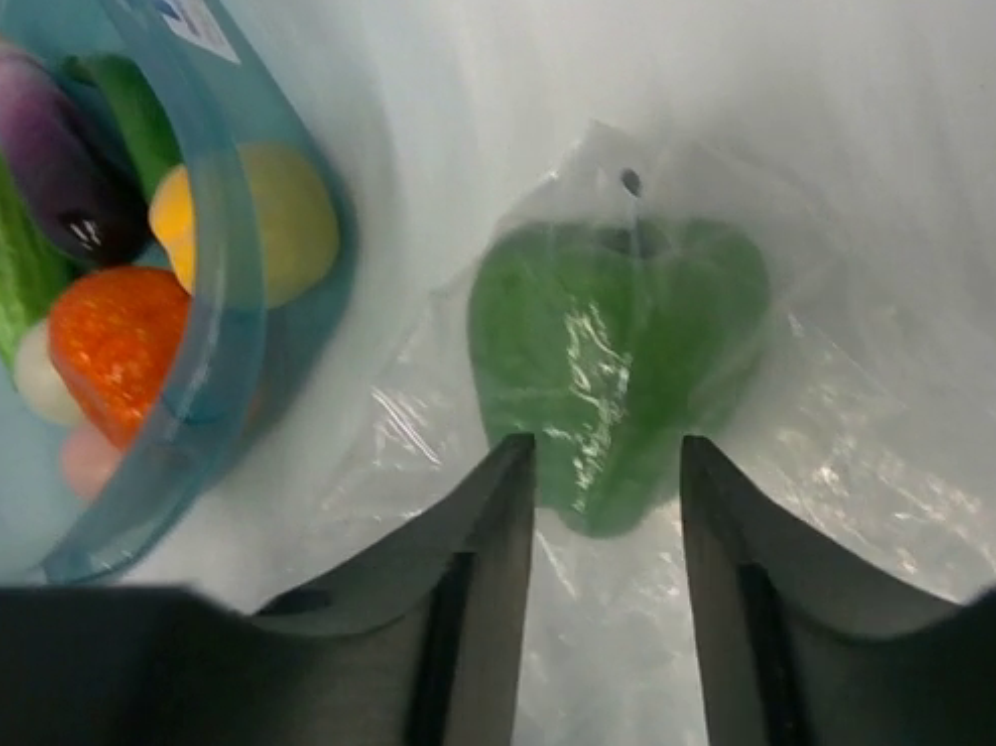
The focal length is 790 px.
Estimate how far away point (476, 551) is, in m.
0.091
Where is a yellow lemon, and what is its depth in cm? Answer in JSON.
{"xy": [287, 186], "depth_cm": 28.0}
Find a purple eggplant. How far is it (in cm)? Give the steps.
Location: (79, 190)
Opposite edges: (15, 178), (89, 119)
Size in pixels = √((89 − 15)² + (178 − 119)²) = 95 px
Actual size ≈ 4.0 cm
Distance from the camera = focal length × actual size ÷ size in pixels = 790 × 4.0 ÷ 95 = 33.3 cm
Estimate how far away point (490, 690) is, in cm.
10.0
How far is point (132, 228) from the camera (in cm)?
33.1
